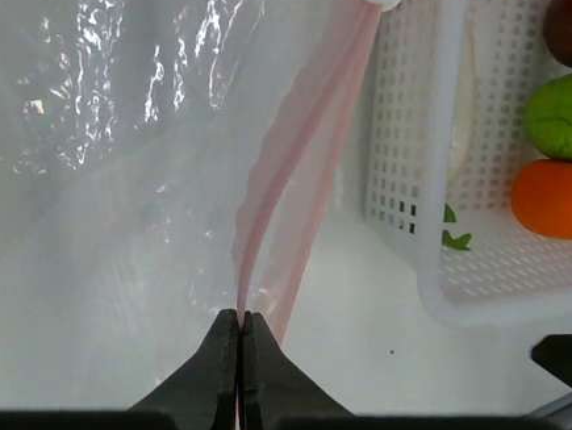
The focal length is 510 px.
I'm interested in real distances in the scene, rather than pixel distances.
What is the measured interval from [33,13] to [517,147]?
0.370 meters

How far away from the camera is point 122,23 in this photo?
10.88 inches

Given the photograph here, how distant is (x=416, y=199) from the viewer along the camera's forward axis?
30.1cm

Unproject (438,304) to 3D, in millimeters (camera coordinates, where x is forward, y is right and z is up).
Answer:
(288, 84, -50)

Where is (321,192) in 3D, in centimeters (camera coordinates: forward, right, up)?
(35.5, 2.4, 1.5)

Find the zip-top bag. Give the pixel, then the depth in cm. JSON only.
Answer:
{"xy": [51, 137], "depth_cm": 26.7}

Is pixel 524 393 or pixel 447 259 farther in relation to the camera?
pixel 524 393

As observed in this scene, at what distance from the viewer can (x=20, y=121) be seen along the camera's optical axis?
259 mm

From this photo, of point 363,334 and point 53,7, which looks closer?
point 53,7

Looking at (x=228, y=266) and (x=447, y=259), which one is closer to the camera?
(x=228, y=266)

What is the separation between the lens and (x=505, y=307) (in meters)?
0.317

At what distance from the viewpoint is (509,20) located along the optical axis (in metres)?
0.410

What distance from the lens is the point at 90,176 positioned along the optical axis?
0.917 ft

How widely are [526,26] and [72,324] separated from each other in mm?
396

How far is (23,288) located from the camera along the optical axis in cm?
27.0

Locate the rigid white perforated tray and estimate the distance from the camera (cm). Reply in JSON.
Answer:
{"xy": [459, 293], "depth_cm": 31.7}

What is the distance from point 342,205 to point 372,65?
98mm

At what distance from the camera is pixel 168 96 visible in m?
0.294

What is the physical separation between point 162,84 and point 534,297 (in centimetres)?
26.4
